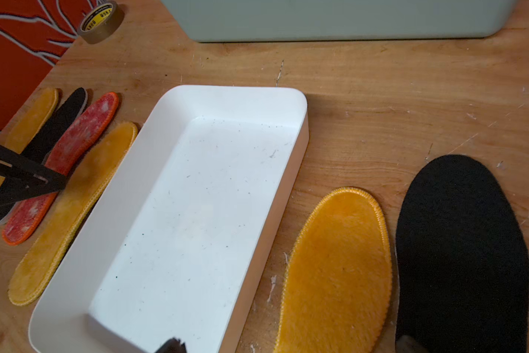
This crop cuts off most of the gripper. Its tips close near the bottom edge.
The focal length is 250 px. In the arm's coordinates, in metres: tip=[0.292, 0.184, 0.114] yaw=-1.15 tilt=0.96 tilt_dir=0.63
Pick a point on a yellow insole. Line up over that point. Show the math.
Yellow insole: pixel (337, 284)
Going straight down, the gripper lands at: (328, 349)
Gap right in the image ≈ 0.010 m
Gap up in the image ≈ 0.042 m
Image right, in the arm's axes = (cos(yaw), sin(yaw)) = (cos(-1.15), sin(-1.15)) = (0.408, -0.913)
Image up, in the arm's axes = (-sin(yaw), cos(yaw)) = (0.913, 0.408)
Move = gap right × image right + gap up × image up = 0.010 × (0.408, -0.913) + 0.042 × (0.913, 0.408) = (0.042, 0.008) m
Goal = tip + move = (0.292, 0.184) + (0.042, 0.008) = (0.334, 0.192) m
Length of the move = √(0.042² + 0.008²) = 0.043 m
Lined up already (within 0.02 m)? 0.043 ≥ 0.02, so no
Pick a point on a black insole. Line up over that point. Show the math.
Black insole: pixel (461, 248)
Going straight down, the gripper lands at: (328, 349)
Gap right in the image ≈ 0.099 m
Gap up in the image ≈ 0.060 m
Image right, in the arm's axes = (cos(yaw), sin(yaw)) = (cos(-1.15), sin(-1.15)) = (0.408, -0.913)
Image up, in the arm's axes = (-sin(yaw), cos(yaw)) = (0.913, 0.408)
Move = gap right × image right + gap up × image up = 0.099 × (0.408, -0.913) + 0.060 × (0.913, 0.408) = (0.095, -0.066) m
Goal = tip + move = (0.292, 0.184) + (0.095, -0.066) = (0.387, 0.118) m
Length of the move = √(0.095² + (-0.066)²) = 0.116 m
Lined up already (within 0.02 m)? 0.116 ≥ 0.02, so no
